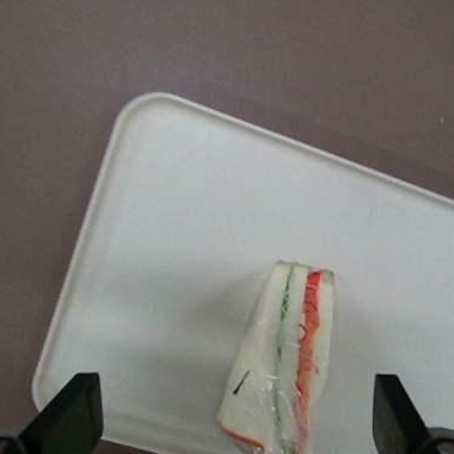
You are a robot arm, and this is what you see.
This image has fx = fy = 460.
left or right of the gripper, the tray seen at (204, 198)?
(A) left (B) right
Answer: (A)
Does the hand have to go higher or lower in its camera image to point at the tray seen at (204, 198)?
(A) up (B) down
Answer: (A)
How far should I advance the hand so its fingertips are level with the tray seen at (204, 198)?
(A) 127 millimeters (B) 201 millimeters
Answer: (B)
